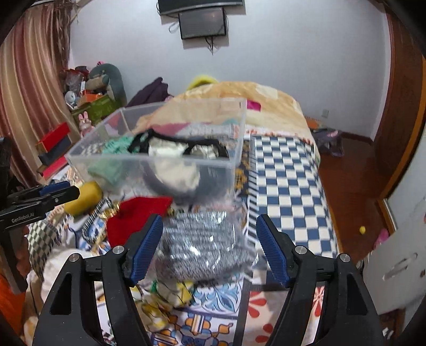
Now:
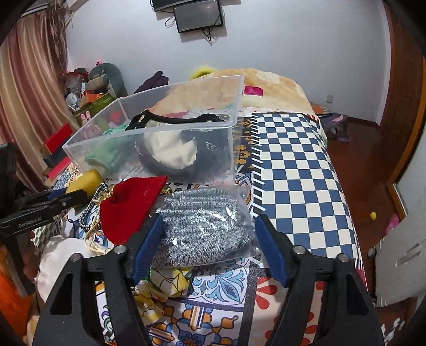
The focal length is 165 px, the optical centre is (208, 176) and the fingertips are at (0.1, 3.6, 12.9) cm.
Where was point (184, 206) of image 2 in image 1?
[188, 227]
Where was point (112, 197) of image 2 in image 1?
[117, 214]
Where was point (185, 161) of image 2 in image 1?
[188, 185]
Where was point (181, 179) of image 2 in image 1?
[182, 199]
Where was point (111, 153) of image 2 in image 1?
[114, 167]
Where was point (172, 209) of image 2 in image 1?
[177, 228]
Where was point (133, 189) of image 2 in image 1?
[138, 208]
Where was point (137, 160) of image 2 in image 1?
[139, 176]
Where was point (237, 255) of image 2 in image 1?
[233, 272]
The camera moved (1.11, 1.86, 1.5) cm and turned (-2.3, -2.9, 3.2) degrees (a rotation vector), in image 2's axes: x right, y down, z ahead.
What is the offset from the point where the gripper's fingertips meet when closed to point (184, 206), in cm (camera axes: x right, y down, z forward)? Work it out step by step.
Match in image 1: (188, 227)
Lens distortion: too large to triangulate
Depth by eye: about 12.7 cm
Right of the camera = (x - centre x) * depth / focal length = (184 - 208) * 12.7 / 165 = -1.8 cm
Down from the camera = (y - centre y) * depth / focal length = (206 - 176) * 12.7 / 165 = 2.3 cm
From the fingertips = (right, down, depth) - fingertips = (-1.8, 2.3, 12.7) - (0.1, 3.6, 12.9) = (-1.9, -1.3, -0.2) cm
Between the fingers? maybe
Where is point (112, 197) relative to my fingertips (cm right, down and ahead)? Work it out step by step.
Match in image 1: (117, 214)
Lens distortion: too large to triangulate
Depth by eye: about 15.0 cm
Right of the camera: about -10.0 cm
Down from the camera: about 2.2 cm
From the fingertips = (right, down, depth) - fingertips = (-10.0, 2.2, 15.0) - (0.1, 3.6, 12.9) = (-10.1, -1.4, 2.1) cm
Between the fingers? no
